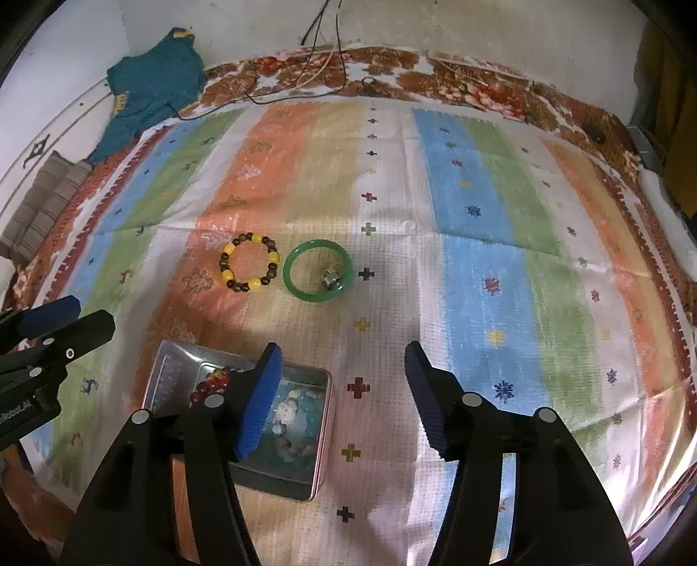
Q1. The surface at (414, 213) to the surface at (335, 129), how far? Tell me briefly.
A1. They're about 9.5 inches apart.

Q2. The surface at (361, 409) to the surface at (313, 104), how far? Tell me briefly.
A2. They're about 22.7 inches apart.

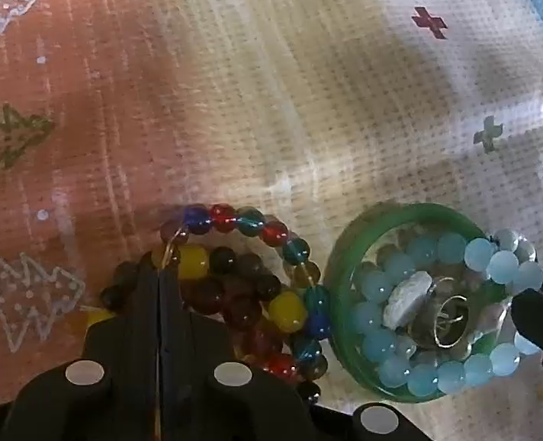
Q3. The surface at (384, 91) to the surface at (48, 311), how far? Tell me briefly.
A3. They're about 5.9 inches apart.

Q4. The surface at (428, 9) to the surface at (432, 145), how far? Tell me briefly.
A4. They're about 2.7 inches apart.

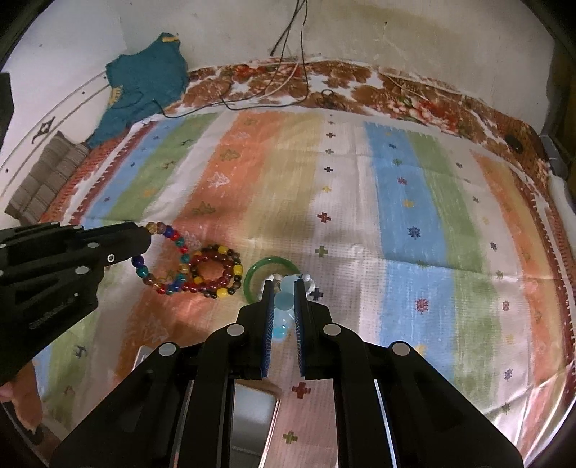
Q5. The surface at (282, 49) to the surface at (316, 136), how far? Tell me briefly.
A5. They're about 22.0 inches apart.

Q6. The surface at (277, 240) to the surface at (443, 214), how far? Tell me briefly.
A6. They're about 11.3 inches apart.

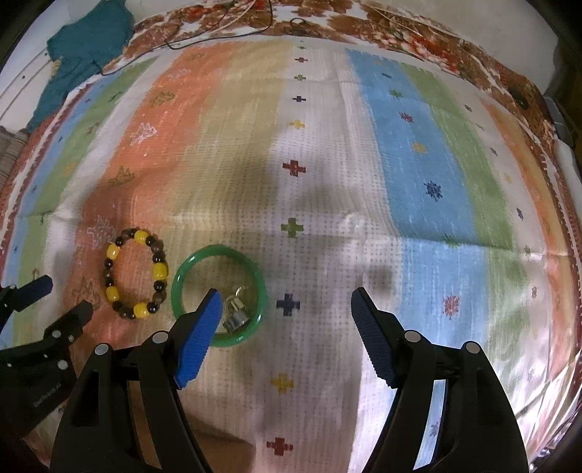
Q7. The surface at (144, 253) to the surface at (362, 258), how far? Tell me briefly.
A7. They're about 6.9 inches apart.

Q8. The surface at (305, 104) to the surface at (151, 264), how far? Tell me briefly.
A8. They're about 8.9 inches apart.

